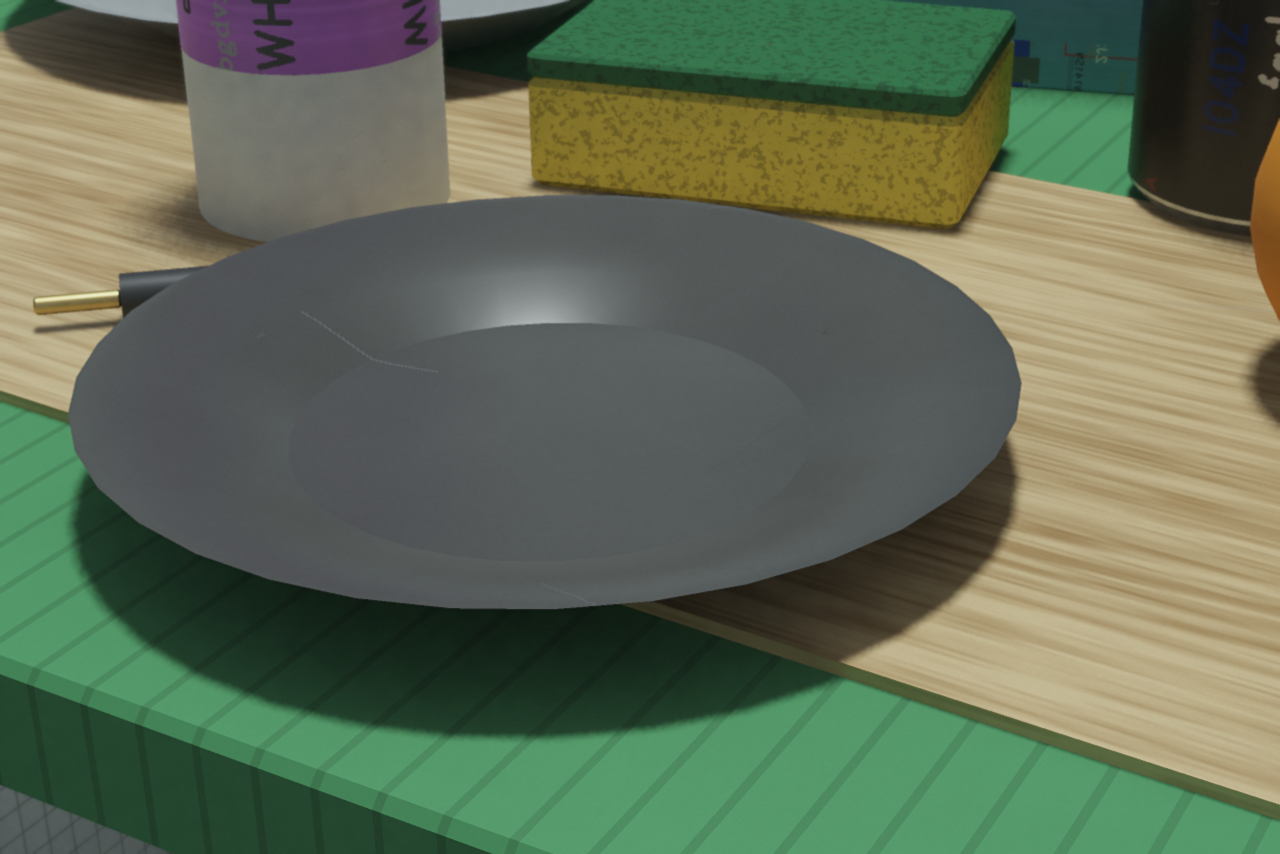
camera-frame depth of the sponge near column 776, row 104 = 497 mm
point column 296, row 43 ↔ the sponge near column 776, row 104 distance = 109 mm
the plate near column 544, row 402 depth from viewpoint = 412 mm
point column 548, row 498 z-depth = 378 mm
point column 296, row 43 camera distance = 474 mm
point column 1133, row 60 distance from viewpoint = 585 mm
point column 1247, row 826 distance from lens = 304 mm
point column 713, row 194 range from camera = 511 mm
